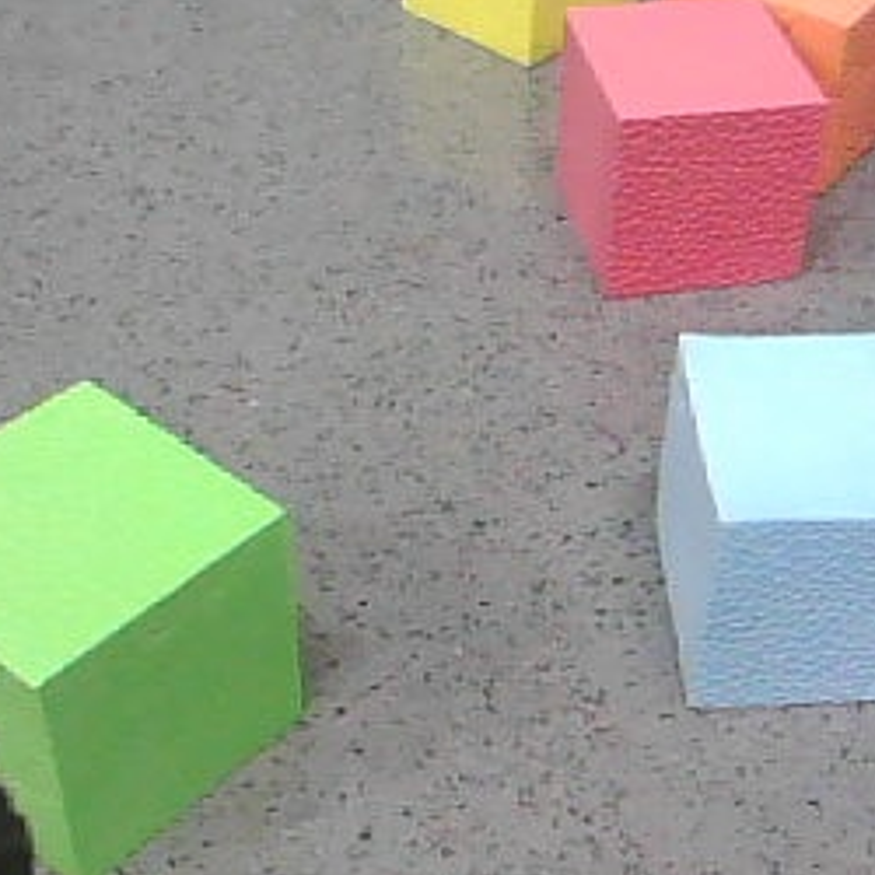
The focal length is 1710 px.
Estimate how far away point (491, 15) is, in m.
0.581
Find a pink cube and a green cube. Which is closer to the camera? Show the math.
Pink cube: at (698, 110), depth ≈ 45.6 cm
Green cube: at (75, 582), depth ≈ 31.5 cm
Depths: 31.5 < 45.6
Closer to the camera: green cube
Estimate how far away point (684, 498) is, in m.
0.383
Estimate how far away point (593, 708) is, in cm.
38.1
